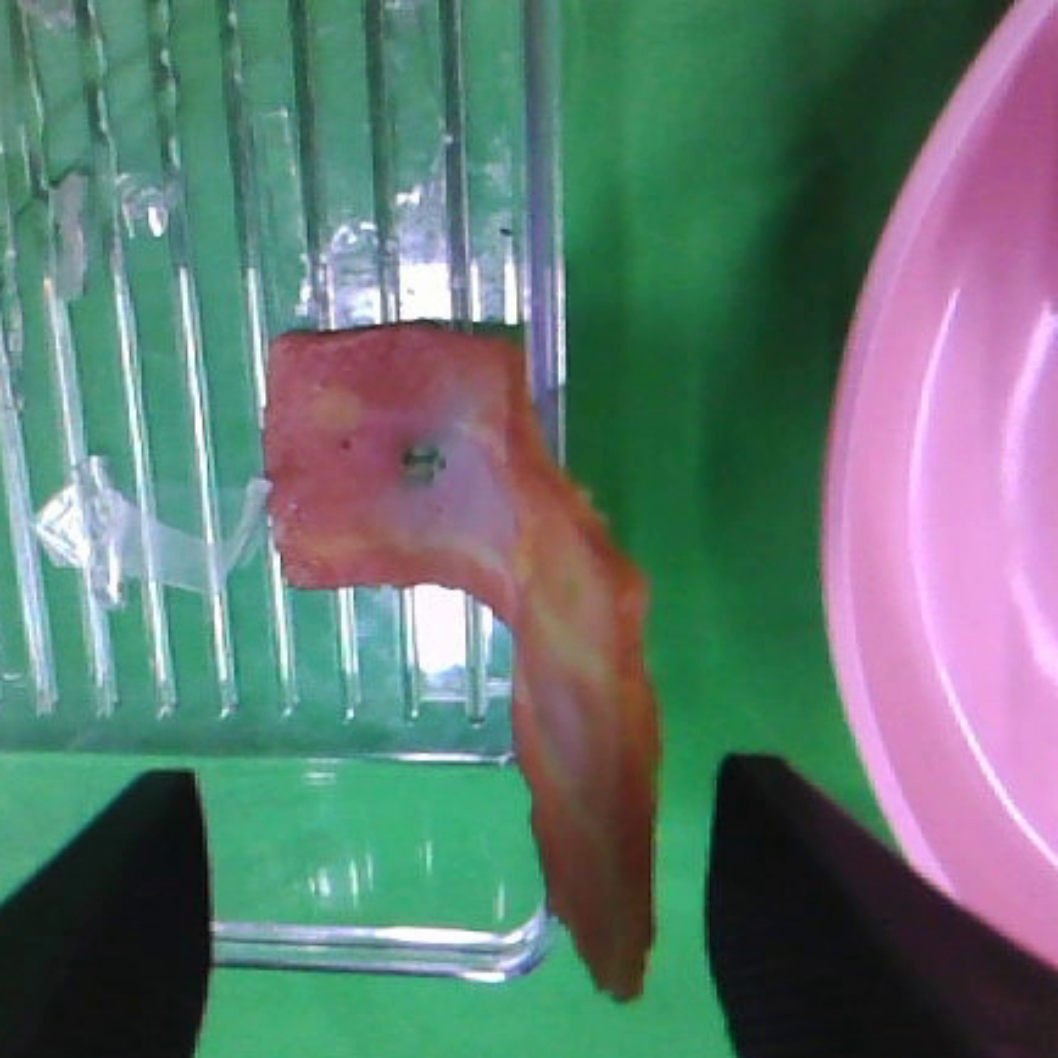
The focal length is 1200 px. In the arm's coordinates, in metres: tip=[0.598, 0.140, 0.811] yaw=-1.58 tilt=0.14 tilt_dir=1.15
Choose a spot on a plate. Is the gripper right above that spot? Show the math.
Plate: pixel (981, 525)
Where the gripper would land: (499, 601)
Gap right in the picture ≈ 0.069 m
Gap up in the picture ≈ 0.017 m
Picture right, in the arm's axes = (cos(yaw), sin(yaw)) = (cos(-1.58), sin(-1.58)) = (-0.009, -1.000)
Picture up, in the arm's axes = (-sin(yaw), cos(yaw)) = (1.000, -0.009)
Move = gap right × picture right + gap up × picture up = 0.069 × (-0.009, -1.000) + 0.017 × (1.000, -0.009) = (0.016, -0.069) m
New position = tip + move = (0.598, 0.140) + (0.016, -0.069) = (0.614, 0.071) m
Length of the move = √(0.016² + (-0.069)²) = 0.071 m
Lined up (within 0.02 m)? 0.071 ≥ 0.02, so no
